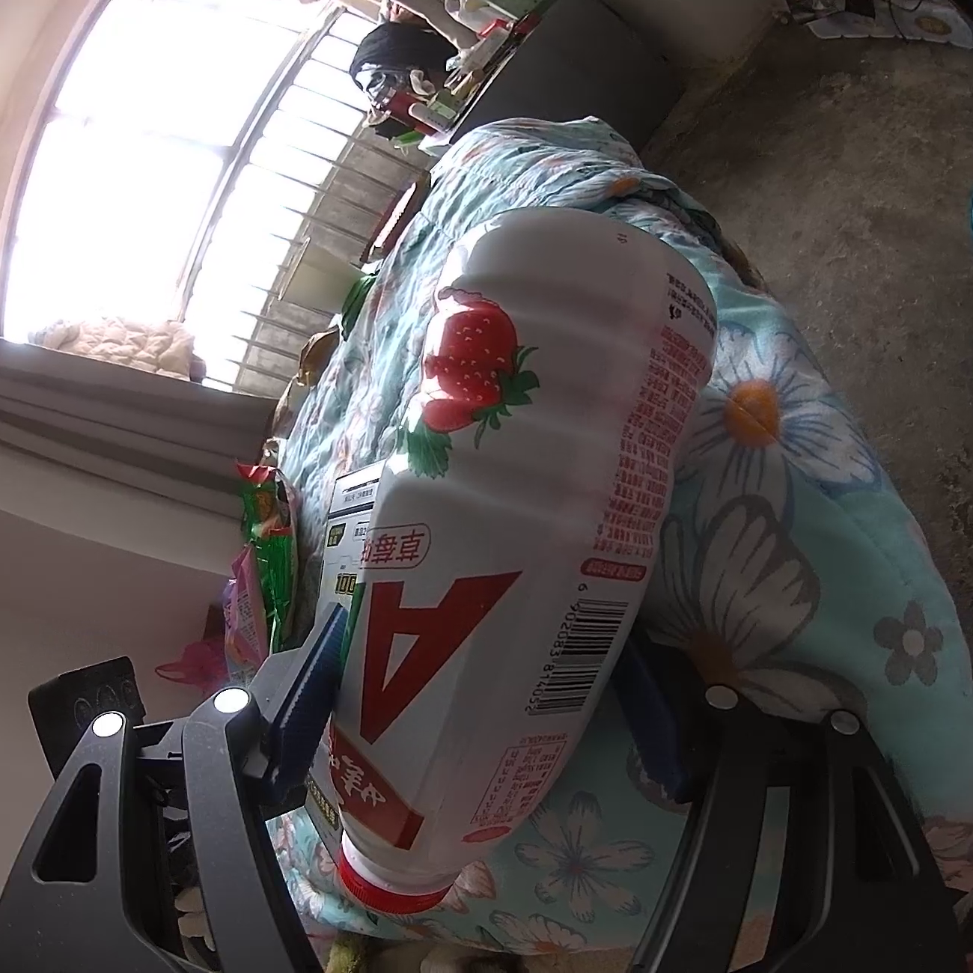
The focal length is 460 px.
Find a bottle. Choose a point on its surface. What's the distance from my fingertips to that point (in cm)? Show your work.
Where the fingertips would meet: pixel (475, 621), depth ~ 12.9 cm
Bottle: pixel (521, 501), depth ~ 7.7 cm
Forward = object depth - fingertip depth = 7.7 - 12.9 = -5.2 cm
Right of the fingertips ~ 0.7 cm
Down from the fingertips ~ -3.5 cm
Distance = sqrt(forward**2 + right**2 + down**2) = sqrt((-5.2)**2 + 0.7**2 + (-3.5)**2) = 6.3 cm
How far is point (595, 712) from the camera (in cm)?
11.1
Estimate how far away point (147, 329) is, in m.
1.713
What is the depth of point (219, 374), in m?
2.324
